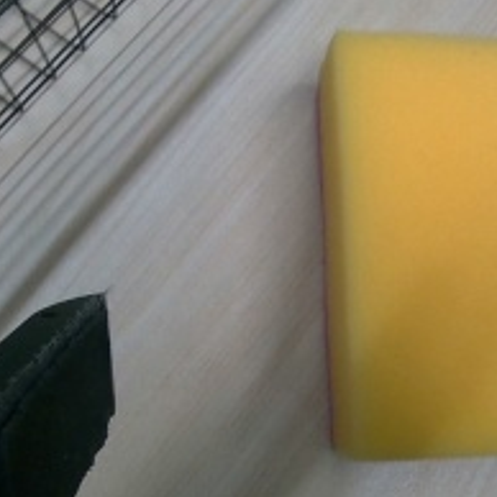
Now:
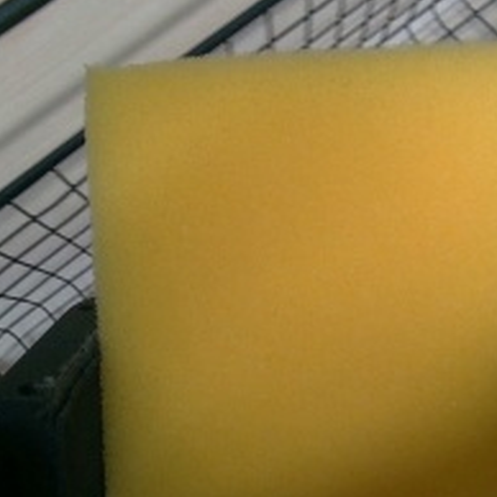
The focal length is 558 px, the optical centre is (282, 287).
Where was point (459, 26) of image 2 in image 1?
out of view
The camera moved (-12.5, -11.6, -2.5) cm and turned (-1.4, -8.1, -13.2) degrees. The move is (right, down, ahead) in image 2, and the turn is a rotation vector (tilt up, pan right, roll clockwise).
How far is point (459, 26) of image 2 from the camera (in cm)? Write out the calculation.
Same point in image 1: out of view, so can't triangulate
Depth ≈ 21.3 cm
